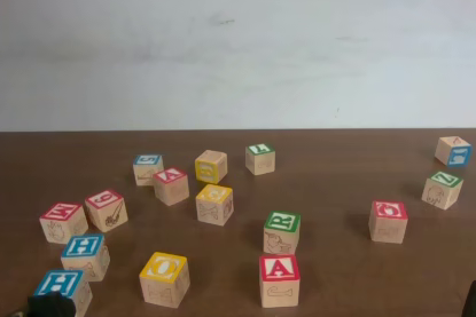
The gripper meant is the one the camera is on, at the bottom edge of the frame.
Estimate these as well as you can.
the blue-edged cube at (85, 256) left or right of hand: Left
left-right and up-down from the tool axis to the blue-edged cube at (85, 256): 14.5 cm to the left and 12.4 cm down
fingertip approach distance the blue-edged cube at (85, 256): 18.0 cm
